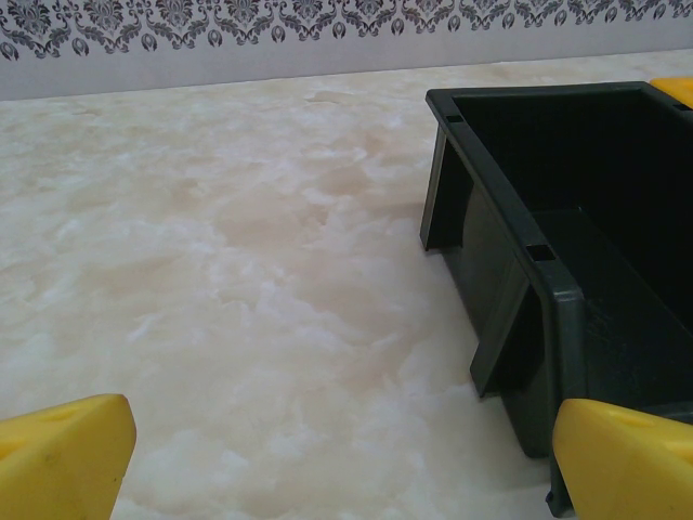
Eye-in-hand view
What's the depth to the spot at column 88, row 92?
410 mm.

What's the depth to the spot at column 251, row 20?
395 mm.

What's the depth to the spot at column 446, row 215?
217 mm.

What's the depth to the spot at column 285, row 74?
436 mm.

